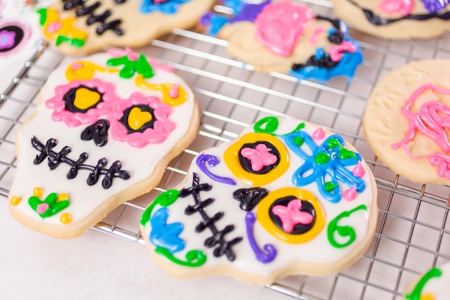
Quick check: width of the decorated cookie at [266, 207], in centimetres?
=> 6 centimetres
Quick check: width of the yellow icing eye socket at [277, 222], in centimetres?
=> 3 centimetres
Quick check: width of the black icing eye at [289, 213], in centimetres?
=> 2 centimetres
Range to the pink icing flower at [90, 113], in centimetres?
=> 39 centimetres, roughly.
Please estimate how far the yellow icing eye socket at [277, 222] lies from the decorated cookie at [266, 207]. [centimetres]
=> 1 centimetre or so.
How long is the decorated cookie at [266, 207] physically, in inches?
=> I'd say 4 inches.
